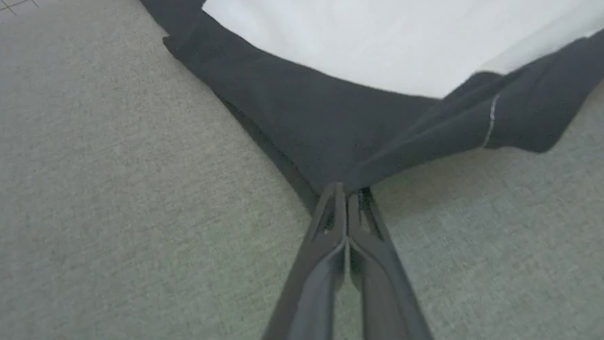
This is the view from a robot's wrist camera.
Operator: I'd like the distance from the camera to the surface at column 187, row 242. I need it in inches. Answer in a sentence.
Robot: The distance between the lens and the surface at column 187, row 242 is 6.0 inches.
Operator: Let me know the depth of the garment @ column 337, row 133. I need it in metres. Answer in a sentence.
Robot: Seen from the camera, the garment @ column 337, row 133 lies at a depth of 0.163 metres.
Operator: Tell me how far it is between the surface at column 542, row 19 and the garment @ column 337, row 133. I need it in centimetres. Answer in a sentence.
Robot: The real-world distance between the surface at column 542, row 19 and the garment @ column 337, row 133 is approximately 14.3 centimetres.
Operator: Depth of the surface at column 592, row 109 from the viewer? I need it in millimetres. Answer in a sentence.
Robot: The estimated depth of the surface at column 592, row 109 from the camera is 151 millimetres.
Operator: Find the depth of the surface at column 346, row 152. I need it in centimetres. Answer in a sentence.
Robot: The surface at column 346, row 152 lies at roughly 15.7 centimetres from the camera.
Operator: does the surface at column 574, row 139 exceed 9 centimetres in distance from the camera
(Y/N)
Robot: Y.
